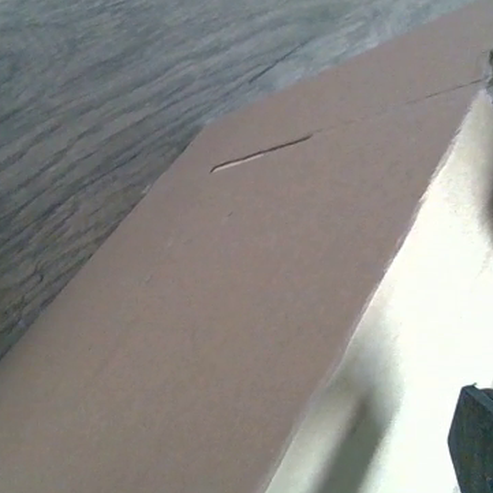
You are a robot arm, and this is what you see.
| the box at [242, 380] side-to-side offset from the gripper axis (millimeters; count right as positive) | 7 |
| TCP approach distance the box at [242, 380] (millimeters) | 15 |
